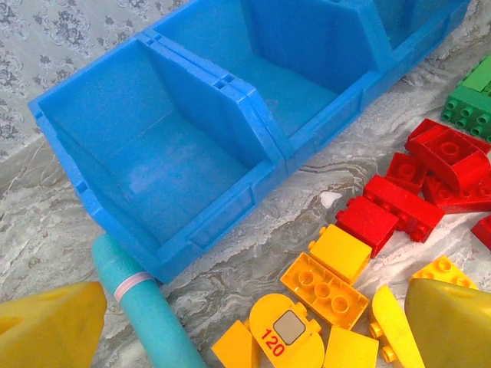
Always grabbing the rightmost remaining item in view, which of the teal cylinder at (146, 314) or the orange legos at (326, 280) gets picked second?
(A) the teal cylinder
(B) the orange legos
Answer: (A) the teal cylinder
If the camera pans right, does the orange legos at (326, 280) leave the frame later or earlier than whatever is at the centre right now?
(A) earlier
(B) later
Answer: (B) later
